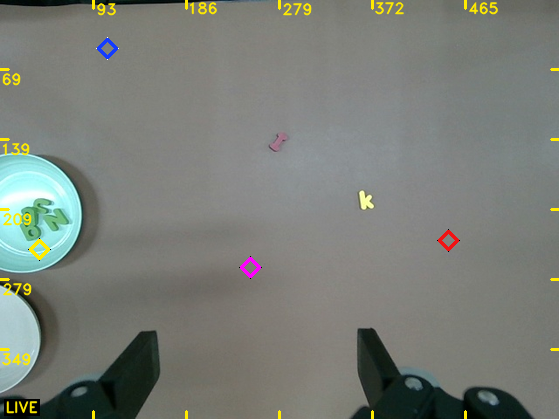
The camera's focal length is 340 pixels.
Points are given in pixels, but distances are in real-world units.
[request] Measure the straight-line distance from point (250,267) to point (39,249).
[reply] 365 millimetres.
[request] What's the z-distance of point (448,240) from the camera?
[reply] 615 millimetres.
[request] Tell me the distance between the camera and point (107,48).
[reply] 568 millimetres.
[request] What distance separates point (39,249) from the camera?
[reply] 577 millimetres.
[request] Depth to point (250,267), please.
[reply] 602 millimetres.
